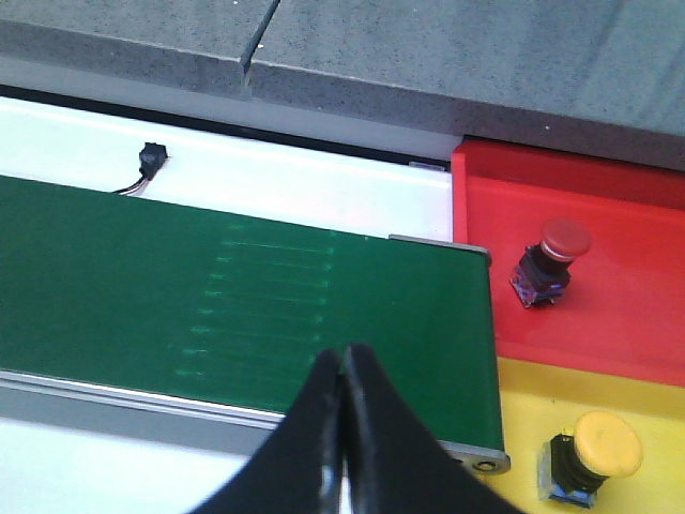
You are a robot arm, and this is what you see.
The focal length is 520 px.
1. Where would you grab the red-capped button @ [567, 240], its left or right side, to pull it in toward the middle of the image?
Left.
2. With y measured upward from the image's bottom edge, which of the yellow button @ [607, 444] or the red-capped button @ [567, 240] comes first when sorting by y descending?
The red-capped button.
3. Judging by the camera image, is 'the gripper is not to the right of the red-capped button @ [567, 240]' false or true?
True.
